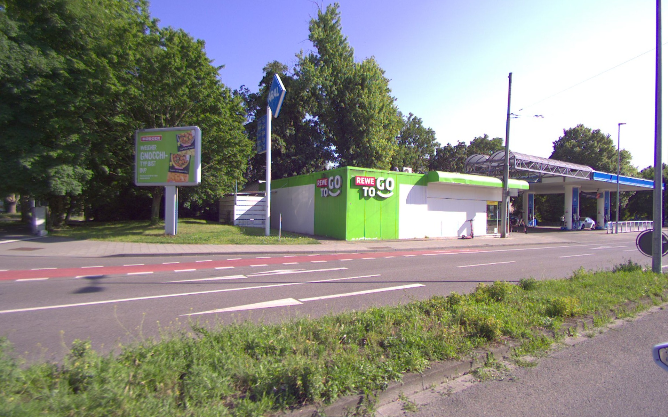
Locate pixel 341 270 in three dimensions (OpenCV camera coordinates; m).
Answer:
(0.13, 1.50, 8.99)

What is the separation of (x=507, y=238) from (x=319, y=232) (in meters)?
11.7

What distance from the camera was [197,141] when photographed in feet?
56.2

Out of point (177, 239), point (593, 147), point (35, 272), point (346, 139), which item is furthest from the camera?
point (593, 147)

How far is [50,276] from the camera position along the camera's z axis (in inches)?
308

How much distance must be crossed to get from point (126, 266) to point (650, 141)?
1363 centimetres

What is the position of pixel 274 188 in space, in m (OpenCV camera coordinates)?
(-4.78, -1.65, 26.31)

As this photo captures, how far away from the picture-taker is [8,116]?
54.3ft

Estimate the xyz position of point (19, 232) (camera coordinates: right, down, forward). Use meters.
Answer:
(-16.90, 1.11, 18.27)

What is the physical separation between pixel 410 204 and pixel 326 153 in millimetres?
18552

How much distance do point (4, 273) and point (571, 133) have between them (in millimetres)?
70836

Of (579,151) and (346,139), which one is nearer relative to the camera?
(346,139)

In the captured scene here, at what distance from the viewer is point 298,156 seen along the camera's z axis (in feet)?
113

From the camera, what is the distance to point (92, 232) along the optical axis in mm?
17687

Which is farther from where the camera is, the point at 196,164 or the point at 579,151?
the point at 579,151

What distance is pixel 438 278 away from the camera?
7.83m

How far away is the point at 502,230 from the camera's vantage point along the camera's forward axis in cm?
2356

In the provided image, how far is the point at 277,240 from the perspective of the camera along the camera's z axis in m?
16.2

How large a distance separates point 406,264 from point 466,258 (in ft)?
9.39

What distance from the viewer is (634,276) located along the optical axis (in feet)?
23.2

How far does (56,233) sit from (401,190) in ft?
61.2

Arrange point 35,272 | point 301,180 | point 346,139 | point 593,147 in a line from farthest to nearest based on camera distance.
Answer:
1. point 593,147
2. point 346,139
3. point 301,180
4. point 35,272

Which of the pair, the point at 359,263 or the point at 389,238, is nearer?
the point at 359,263
